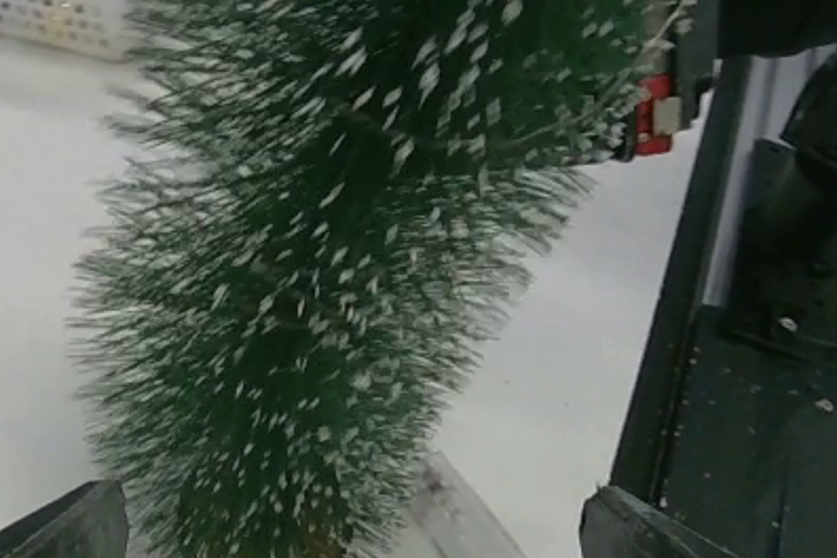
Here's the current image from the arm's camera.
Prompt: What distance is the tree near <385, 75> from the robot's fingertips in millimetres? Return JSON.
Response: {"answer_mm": 79}

